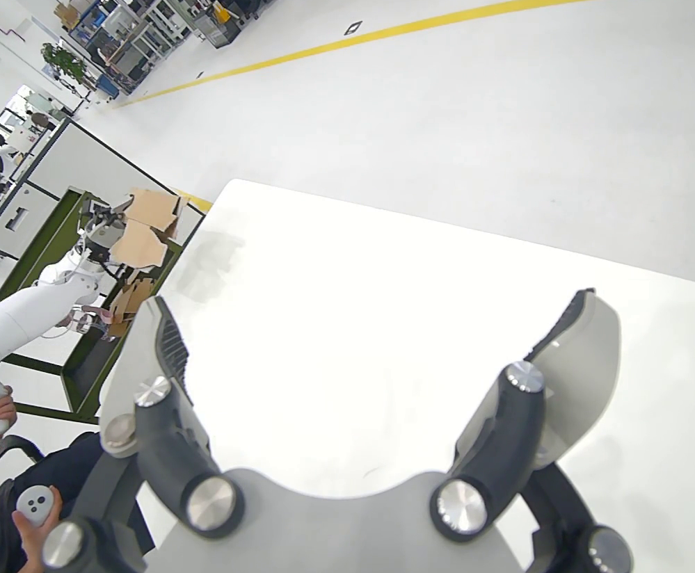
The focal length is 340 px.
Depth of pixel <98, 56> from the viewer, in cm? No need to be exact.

440cm

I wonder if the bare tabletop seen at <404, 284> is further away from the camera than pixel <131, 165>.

nope

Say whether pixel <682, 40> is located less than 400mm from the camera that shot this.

nope

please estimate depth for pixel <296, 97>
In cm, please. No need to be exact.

224cm

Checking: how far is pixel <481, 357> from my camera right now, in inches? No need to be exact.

13in

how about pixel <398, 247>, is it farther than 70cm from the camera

nope

